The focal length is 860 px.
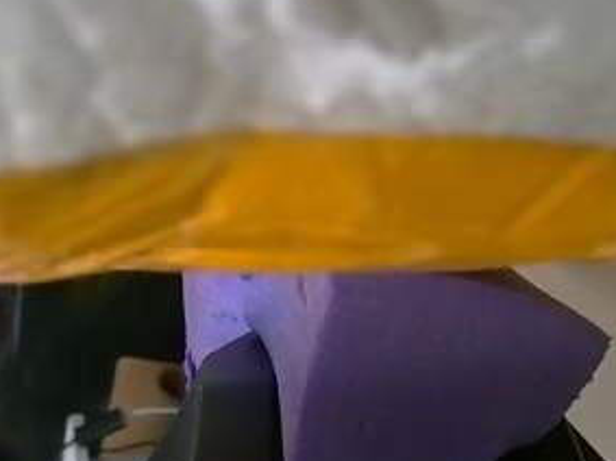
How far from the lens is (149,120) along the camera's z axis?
0.053 m

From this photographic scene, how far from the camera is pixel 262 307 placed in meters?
0.079

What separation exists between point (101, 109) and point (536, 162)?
0.091 ft

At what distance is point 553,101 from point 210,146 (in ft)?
0.070

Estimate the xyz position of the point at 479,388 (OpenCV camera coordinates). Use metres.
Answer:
(0.013, 0.012, 0.067)

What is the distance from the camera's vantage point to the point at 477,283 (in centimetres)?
6.3

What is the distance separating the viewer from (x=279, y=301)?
7.3 centimetres

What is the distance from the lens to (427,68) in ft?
0.168

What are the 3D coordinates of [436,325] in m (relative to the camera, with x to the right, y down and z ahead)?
(0.009, 0.007, 0.063)

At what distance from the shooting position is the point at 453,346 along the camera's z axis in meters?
0.065

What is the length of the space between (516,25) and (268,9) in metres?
0.014

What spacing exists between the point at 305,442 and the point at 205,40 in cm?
3.2

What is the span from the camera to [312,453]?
67 millimetres

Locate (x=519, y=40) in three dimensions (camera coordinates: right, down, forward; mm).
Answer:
(12, -11, 51)

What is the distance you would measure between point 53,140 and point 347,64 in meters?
0.019

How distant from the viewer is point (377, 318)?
0.204 feet

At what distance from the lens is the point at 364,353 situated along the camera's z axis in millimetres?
63
